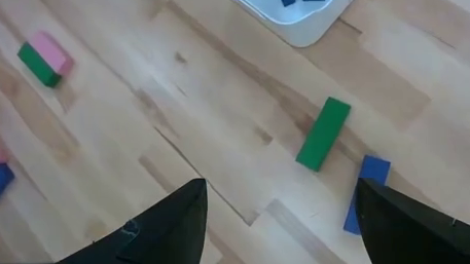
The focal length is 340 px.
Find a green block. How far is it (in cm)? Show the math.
Pixel: (322, 133)
Edges: (305, 167), (341, 102)
Apparent size = √((341 − 305)² + (167 − 102)²) = 74 px
True size ≈ 7.3 cm
Distance = focal length × true size / apparent size = 340 × 7.3 / 74 = 33.5 cm
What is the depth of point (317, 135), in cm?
33.5
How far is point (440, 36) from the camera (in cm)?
32.5
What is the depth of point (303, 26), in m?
0.301
